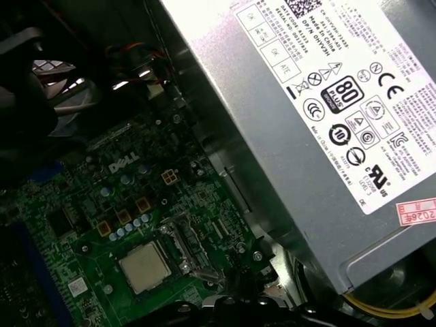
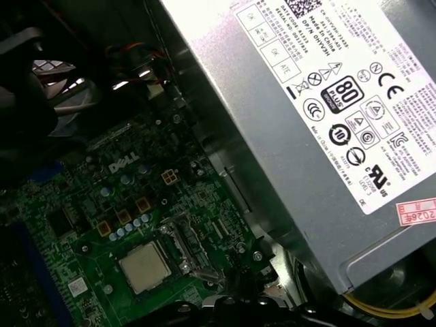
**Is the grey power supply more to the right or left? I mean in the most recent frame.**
right

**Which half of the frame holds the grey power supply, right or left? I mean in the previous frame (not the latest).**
right

